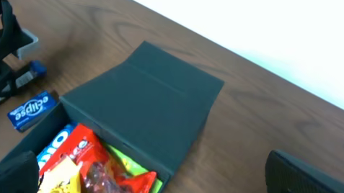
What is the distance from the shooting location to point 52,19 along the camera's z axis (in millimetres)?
530

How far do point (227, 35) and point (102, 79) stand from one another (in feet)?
1.023

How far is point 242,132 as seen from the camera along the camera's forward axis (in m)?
0.448

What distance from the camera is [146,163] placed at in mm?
331

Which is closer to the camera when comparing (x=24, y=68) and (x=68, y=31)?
(x=24, y=68)

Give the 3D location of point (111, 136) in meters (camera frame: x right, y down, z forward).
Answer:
(-0.088, 0.058, 0.336)

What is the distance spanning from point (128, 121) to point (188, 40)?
277mm

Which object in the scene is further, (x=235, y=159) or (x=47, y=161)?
(x=235, y=159)

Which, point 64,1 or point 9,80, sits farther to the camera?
point 64,1

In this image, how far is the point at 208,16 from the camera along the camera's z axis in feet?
1.804

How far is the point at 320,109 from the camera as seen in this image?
0.500m

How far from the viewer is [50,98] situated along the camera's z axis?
0.402 metres

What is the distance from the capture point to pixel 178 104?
44.2 cm

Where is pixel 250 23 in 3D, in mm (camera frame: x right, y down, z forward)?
(168, -157, 514)

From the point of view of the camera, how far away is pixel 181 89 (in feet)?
1.554

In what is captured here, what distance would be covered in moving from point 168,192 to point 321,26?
1.331 ft

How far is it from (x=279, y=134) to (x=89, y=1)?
0.535m
